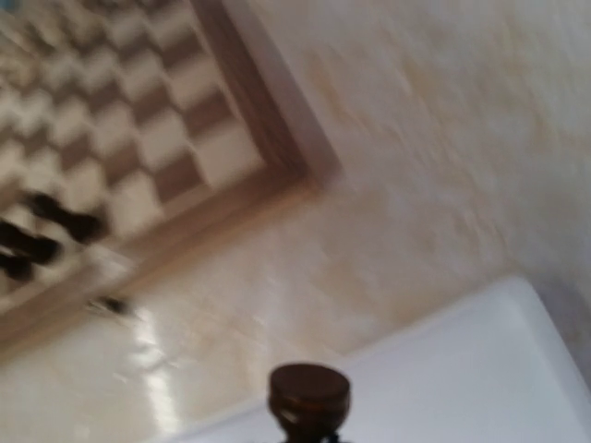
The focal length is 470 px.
**Can you see whether the surface at (403, 125) or the surface at (75, 104) is farther from the camera? Tell me briefly.**
The surface at (75, 104), by depth.

**How far are the surface at (75, 104) and the surface at (277, 128) from each other? Answer in a sentence.**
My estimate is 15.6 cm.

**Can you tell if the surface at (474, 281) is closer to the camera than the surface at (60, 246)?**
Yes

**Figure out whether the surface at (35, 53) or the surface at (216, 21) is nearer the camera. Tell me briefly.**
The surface at (216, 21), it seems.

**From this vantage point, how far off is the surface at (277, 128)? Answer in a sentence.**
The surface at (277, 128) sits about 25.5 cm away.

